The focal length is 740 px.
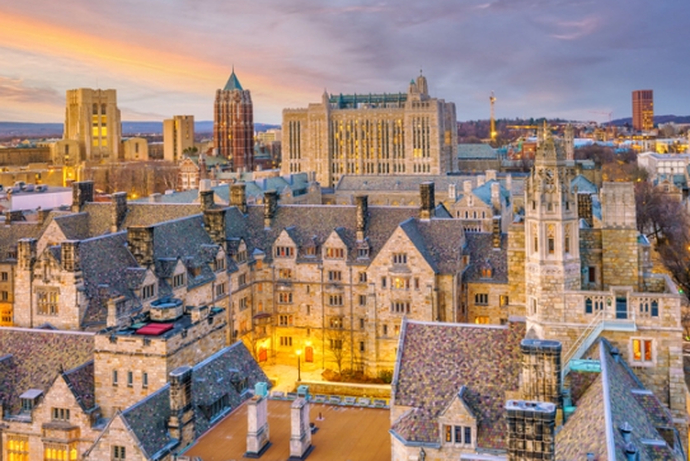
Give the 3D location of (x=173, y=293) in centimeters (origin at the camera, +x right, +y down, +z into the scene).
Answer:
(-1390, 516, 5987)

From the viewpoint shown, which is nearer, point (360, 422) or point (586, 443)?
point (586, 443)

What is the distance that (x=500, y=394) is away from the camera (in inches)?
1350

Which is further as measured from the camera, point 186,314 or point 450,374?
point 186,314

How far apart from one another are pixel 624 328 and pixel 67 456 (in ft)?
98.7

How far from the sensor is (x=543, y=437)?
23.3 m

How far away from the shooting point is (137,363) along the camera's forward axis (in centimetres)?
4230

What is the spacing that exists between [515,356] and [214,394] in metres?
16.8

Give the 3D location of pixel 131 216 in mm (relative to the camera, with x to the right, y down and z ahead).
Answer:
(-21962, -1429, 76146)

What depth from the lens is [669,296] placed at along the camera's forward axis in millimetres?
35773

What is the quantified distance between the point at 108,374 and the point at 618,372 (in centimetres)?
2767

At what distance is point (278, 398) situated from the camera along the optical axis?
147 feet

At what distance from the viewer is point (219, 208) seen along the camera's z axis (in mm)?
73103

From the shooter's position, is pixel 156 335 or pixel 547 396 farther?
pixel 156 335

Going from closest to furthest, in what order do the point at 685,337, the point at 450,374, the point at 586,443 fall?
the point at 586,443, the point at 450,374, the point at 685,337

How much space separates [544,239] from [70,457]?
92.1 ft

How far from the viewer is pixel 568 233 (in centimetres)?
3745

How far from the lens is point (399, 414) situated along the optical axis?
34.9 m

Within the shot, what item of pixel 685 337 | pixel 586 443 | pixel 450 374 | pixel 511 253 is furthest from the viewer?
pixel 685 337

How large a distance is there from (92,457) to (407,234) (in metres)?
36.7

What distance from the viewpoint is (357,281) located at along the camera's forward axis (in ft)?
230

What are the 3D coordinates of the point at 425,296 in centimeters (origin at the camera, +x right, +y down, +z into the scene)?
(712, 588, 6572)

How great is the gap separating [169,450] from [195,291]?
2817 cm
